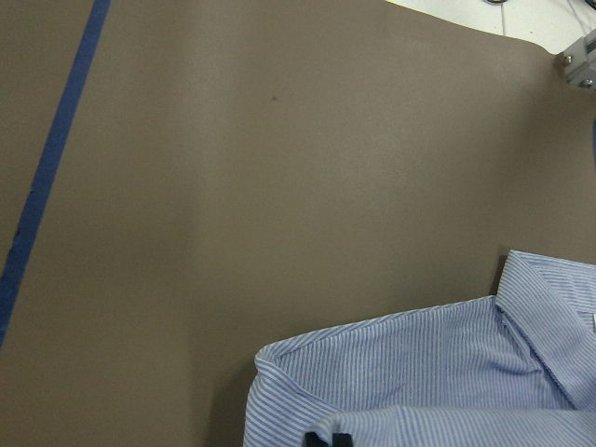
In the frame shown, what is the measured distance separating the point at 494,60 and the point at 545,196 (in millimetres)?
122

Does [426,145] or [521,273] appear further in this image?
[426,145]

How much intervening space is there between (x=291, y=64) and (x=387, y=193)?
0.372 ft

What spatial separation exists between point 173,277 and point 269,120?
0.120m

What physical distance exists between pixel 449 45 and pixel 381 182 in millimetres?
147

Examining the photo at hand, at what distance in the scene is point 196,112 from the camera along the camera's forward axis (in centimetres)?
27.5

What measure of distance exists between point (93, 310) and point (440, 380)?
201mm

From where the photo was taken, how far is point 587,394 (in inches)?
11.31

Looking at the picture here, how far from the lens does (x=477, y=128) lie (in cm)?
33.4

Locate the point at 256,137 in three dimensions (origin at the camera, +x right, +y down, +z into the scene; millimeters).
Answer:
(-27, -58, 281)

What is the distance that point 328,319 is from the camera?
25.7cm

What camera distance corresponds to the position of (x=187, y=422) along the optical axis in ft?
0.725

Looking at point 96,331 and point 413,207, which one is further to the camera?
point 413,207

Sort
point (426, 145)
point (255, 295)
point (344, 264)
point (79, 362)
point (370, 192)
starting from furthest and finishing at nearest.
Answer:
point (426, 145) > point (370, 192) > point (344, 264) > point (255, 295) > point (79, 362)

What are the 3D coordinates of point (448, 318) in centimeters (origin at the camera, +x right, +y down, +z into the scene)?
(9.5, 5.8, 27.5)

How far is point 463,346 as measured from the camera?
27.4 centimetres

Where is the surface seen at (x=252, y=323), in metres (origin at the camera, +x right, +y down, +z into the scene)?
(-0.026, 0.055, 0.244)

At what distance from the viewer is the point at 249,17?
308mm

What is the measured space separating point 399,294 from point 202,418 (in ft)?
0.447

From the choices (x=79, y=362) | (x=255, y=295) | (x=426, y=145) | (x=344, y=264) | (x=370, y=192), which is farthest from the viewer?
(x=426, y=145)

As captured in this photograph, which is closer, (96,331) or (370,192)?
(96,331)

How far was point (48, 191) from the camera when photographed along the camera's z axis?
237 millimetres

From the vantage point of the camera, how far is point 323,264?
0.874 ft
